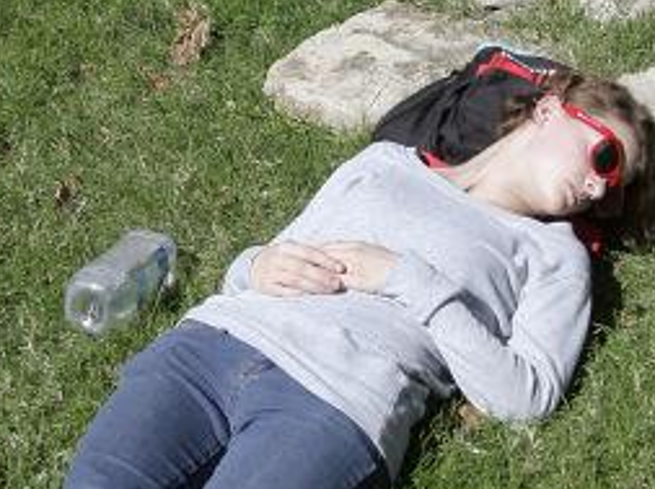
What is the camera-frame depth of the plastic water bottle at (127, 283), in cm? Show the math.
Opposite edges: (69, 325), (175, 242)
Actual size across the view ≈ 27.0 cm
Size in the image = √((175 - 69)² + (325 - 242)²) = 135 px
Focal length ≈ 1730 px
Distance = focal length × actual size / size in the image = 1730 × 27.0 / 135 = 346.0 cm
